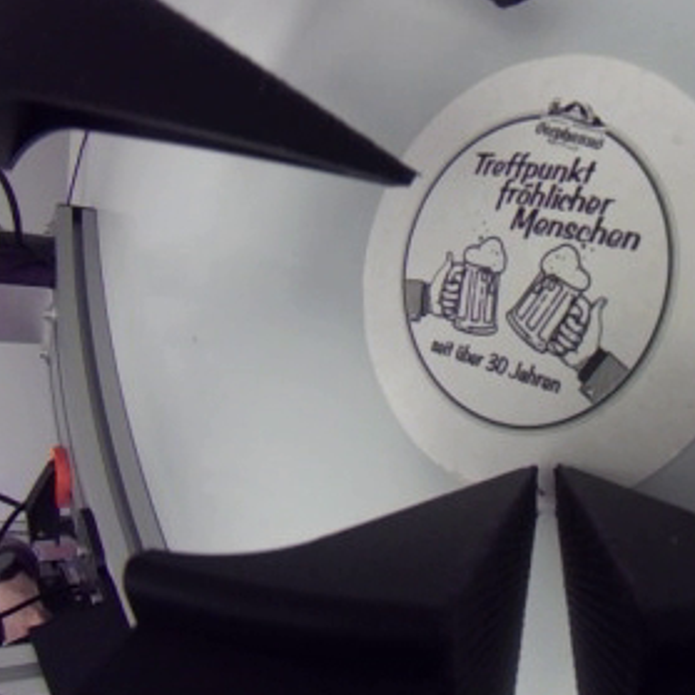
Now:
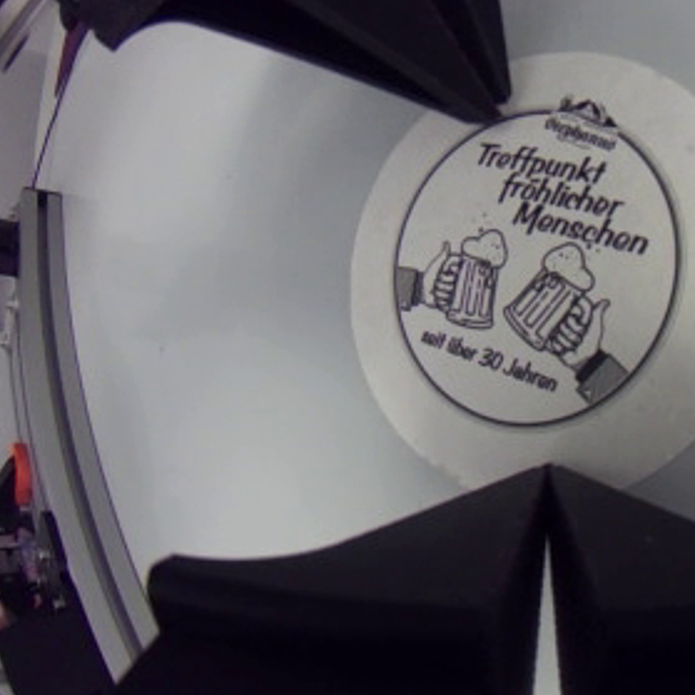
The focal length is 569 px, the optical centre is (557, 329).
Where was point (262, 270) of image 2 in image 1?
[283, 278]
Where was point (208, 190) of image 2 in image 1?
[232, 203]
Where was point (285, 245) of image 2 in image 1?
[303, 253]
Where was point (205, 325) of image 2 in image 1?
[232, 333]
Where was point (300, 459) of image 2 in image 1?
[321, 460]
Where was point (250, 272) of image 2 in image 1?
[272, 281]
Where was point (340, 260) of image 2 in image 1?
[353, 265]
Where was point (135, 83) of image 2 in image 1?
hidden
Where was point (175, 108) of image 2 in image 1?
hidden
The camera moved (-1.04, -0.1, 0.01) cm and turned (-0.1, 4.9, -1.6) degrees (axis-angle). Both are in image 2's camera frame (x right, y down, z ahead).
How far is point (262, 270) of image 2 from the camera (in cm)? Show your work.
In image 1: (283, 278)
Lens distortion: too large to triangulate
Depth by eye: about 16.6 cm
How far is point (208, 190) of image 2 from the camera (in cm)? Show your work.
In image 1: (232, 203)
Lens distortion: too large to triangulate
Depth by eye: about 18.9 cm
